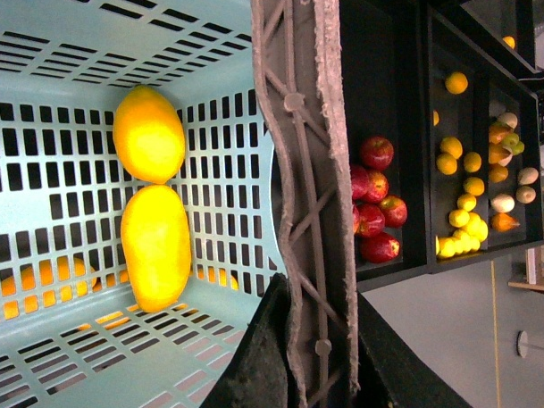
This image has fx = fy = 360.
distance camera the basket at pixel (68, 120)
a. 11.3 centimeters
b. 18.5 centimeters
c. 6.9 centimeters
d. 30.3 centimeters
d.

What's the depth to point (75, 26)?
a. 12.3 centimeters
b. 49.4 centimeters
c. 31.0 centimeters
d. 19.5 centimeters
d.

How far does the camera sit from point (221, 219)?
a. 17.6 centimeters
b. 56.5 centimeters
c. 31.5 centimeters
c.

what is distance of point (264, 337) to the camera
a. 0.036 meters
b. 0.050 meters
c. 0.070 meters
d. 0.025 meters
c.

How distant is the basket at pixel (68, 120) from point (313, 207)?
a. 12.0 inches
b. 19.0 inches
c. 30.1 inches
a.

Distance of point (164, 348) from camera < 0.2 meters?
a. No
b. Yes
a.

